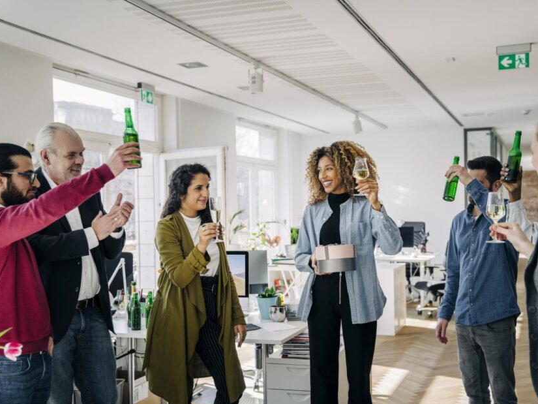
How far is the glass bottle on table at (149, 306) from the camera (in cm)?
333.4
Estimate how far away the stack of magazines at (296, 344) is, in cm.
325.4
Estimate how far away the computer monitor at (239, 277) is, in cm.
364.5
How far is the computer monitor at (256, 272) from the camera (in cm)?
373.4
